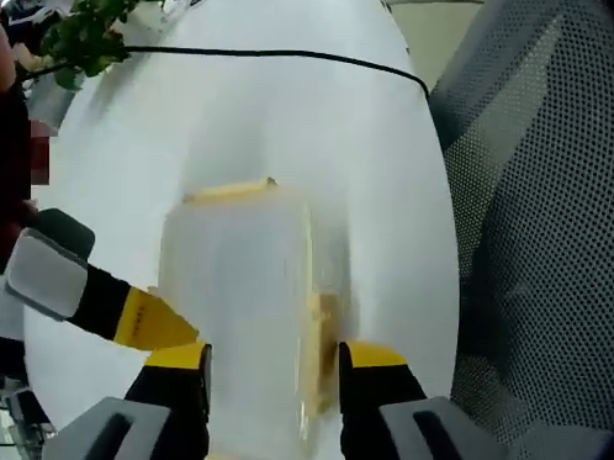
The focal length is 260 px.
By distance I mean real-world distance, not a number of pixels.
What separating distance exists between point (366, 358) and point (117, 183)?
45.8 centimetres

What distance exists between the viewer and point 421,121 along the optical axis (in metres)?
0.192

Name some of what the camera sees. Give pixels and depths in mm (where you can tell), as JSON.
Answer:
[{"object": "black cable", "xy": [270, 53]}, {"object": "yellow latch", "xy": [231, 189]}, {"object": "grey mesh office chair", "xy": [554, 206]}, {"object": "green plant", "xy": [91, 27]}, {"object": "clear plastic container", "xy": [243, 305]}, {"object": "white table", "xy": [307, 132], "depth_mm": 231}]

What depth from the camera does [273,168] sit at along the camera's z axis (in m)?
0.235

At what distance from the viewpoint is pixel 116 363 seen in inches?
11.07

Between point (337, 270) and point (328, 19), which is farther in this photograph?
point (328, 19)

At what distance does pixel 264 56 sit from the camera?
0.939 ft

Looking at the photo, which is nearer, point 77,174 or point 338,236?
point 338,236

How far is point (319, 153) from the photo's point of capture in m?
0.221

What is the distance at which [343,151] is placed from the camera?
213mm

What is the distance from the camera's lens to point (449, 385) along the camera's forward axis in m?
0.142

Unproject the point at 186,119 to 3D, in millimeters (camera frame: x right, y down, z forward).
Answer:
(-166, -154, 313)

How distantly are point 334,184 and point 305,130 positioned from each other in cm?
6.5

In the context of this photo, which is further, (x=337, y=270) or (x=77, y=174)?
(x=77, y=174)

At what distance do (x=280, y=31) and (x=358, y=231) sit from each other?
0.309 meters

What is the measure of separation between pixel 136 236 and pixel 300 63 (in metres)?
0.306

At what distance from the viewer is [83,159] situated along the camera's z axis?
501mm

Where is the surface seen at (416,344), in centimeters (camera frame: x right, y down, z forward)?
(7.7, 8.0, 15.9)
